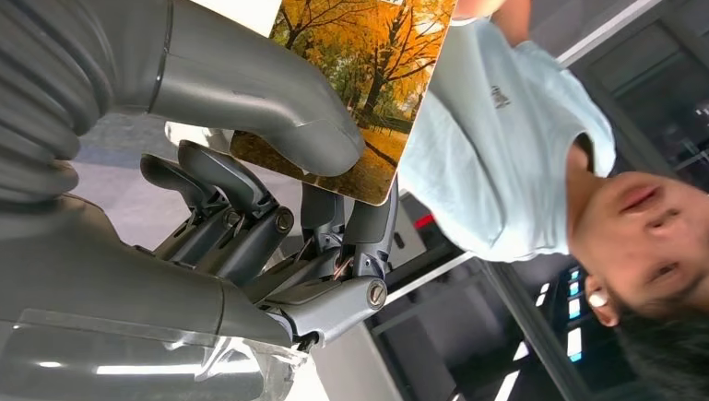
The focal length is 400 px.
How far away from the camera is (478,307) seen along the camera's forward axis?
3.55 metres

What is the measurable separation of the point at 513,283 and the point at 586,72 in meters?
1.83

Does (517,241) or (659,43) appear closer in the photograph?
(517,241)

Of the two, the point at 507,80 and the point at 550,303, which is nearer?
the point at 507,80

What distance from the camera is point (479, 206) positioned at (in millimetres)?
463

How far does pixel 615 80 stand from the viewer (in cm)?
320.1

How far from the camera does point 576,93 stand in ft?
2.23

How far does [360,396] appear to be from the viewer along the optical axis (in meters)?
3.13

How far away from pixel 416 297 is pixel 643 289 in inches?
135.95

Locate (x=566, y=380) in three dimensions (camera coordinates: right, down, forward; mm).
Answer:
(1562, 1327, 2912)

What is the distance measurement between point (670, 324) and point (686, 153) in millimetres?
3442

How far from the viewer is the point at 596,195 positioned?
495 millimetres

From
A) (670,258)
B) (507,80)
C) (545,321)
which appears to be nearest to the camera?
(670,258)

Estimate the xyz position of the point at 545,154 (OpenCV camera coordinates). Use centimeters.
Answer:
(25.6, -6.2, 53.7)

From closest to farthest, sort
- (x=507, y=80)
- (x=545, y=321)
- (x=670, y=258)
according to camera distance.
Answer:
1. (x=670, y=258)
2. (x=507, y=80)
3. (x=545, y=321)

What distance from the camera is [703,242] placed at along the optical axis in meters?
0.41

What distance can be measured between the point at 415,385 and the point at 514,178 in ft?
12.06

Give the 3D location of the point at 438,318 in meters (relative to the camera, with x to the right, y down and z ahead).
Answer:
(0.781, 1.103, 3.703)

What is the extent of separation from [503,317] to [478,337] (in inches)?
11.72

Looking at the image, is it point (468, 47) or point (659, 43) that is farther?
point (659, 43)

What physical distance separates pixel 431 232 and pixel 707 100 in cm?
316.1

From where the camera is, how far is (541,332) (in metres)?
3.03

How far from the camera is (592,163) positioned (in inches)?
24.35
